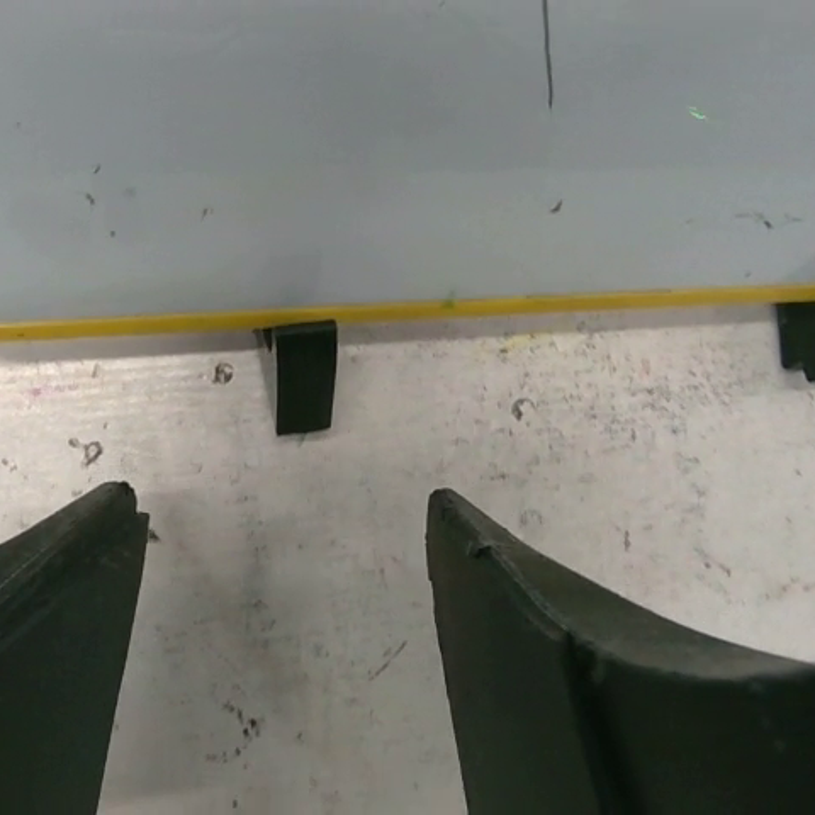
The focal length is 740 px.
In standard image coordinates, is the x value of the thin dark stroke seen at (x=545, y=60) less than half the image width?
no
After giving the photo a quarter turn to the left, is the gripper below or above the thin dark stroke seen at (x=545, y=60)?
below
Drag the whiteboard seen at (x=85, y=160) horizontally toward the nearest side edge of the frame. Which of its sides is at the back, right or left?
right
